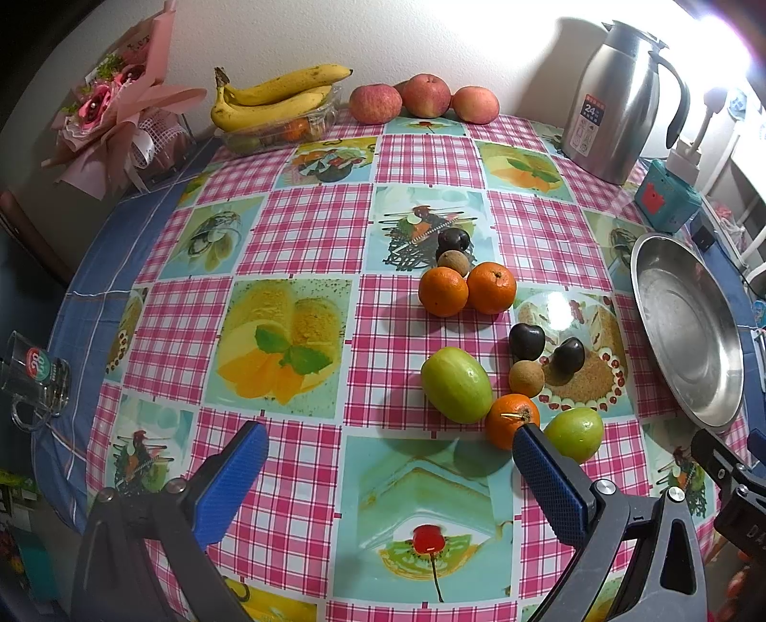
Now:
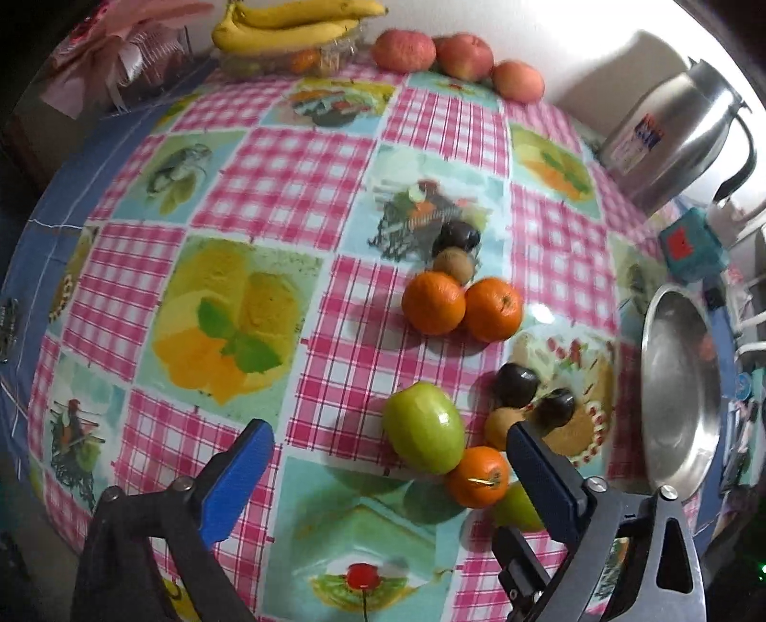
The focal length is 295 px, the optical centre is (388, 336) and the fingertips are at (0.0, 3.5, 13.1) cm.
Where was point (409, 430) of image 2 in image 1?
[444, 383]
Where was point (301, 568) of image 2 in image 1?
[369, 539]
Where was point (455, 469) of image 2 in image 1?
[489, 411]
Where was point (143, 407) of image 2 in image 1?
[212, 422]
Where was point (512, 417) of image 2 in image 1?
[530, 368]
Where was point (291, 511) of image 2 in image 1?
[354, 485]
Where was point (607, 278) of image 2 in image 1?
[591, 246]
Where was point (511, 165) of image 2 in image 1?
[485, 177]
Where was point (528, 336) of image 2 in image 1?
[529, 304]
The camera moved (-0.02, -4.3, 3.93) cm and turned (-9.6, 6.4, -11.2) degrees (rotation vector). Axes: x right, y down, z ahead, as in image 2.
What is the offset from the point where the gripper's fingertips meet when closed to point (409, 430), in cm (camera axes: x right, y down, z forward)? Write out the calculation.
In image 1: (444, 383)
Lens distortion: small
With the camera's turn undone = (444, 383) rotated by (9.6, -6.4, 11.2) degrees = (405, 340)
Parallax in y = 340 - 430 = -90 px
Pixels from centre = 340 - 336 = 4 px
Depth = (focal length · move down - pixels from centre · move ahead) / parallax = (295 · (-4.3) - 4 · 3.93) / (-90) = (-1268.5 - 15.72) / (-90) = -1284.22 / (-90) = 14.3 cm
Right of the camera ≈ 1.1 cm
Down from the camera ≈ 4.7 cm
Offset = (right, down, depth) - fingertips = (1.1, 4.7, 14.3) - (0.0, 3.5, 13.1) = (1.1, 1.2, 1.2) cm
Is that point where the fingertips would close? maybe
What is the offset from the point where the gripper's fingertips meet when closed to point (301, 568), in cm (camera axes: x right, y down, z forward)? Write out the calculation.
In image 1: (369, 539)
Lens distortion: too large to triangulate
Depth by eye ≈ 13.0 cm
Right of the camera ≈ -5.2 cm
Down from the camera ≈ 13.8 cm
Offset = (right, down, depth) - fingertips = (-5.2, 13.8, 13.0) - (0.0, 3.5, 13.1) = (-5.2, 10.3, -0.1) cm
Is that point where the fingertips would close? no
